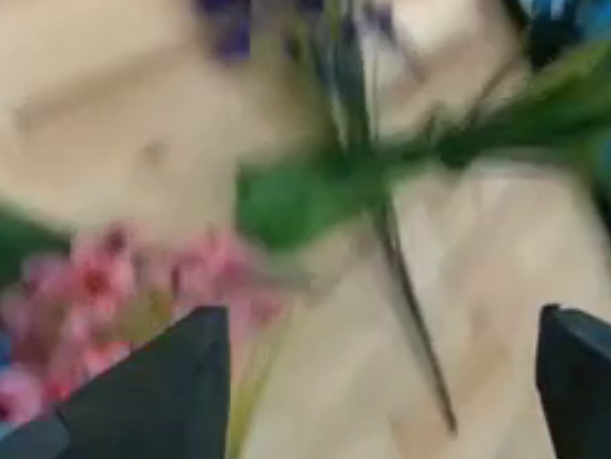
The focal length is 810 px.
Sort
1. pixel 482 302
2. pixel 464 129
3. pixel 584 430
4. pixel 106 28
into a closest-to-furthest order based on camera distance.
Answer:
pixel 584 430, pixel 464 129, pixel 106 28, pixel 482 302

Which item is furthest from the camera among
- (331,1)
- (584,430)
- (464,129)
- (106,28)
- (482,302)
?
(482,302)

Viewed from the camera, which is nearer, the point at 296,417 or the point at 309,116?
the point at 296,417

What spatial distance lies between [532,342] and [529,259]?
71mm

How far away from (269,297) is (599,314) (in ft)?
1.38

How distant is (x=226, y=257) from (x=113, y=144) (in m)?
0.08

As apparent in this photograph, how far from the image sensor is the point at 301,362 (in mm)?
457

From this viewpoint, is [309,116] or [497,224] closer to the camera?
[309,116]

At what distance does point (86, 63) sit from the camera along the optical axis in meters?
0.40

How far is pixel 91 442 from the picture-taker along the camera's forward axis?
0.07 meters

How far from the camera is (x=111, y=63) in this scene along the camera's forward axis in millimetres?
408

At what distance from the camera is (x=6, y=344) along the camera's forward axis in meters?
0.32

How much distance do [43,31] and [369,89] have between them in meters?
0.25

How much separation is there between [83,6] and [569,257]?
0.49m

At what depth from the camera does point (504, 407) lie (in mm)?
596

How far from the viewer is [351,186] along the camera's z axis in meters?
0.42

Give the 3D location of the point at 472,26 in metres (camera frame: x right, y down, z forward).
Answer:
(0.144, -0.175, 0.693)

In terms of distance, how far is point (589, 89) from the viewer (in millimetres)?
298

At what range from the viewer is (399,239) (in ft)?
1.80

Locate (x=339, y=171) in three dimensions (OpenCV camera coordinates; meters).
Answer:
(0.018, -0.031, 0.437)

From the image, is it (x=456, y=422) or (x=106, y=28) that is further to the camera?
(x=456, y=422)

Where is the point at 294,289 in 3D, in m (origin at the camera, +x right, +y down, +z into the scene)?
(-0.006, 0.034, 0.466)

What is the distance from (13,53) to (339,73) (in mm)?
217
